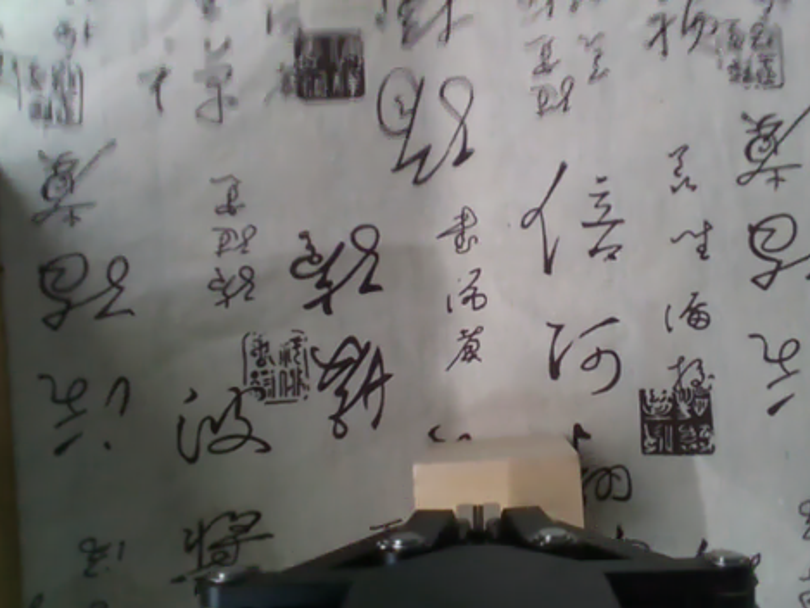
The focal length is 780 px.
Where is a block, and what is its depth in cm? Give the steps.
Location: (496, 474)
Endpoints: (413, 481), (581, 481)
Apparent size = 581 - 413 = 168 px
Real size ≈ 5.9 cm
Distance from the camera = focal length * real size / apparent size = 780 * 5.9 / 168 = 27.4 cm
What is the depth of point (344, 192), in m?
0.337
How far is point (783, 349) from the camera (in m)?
0.335
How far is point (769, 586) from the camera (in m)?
0.328
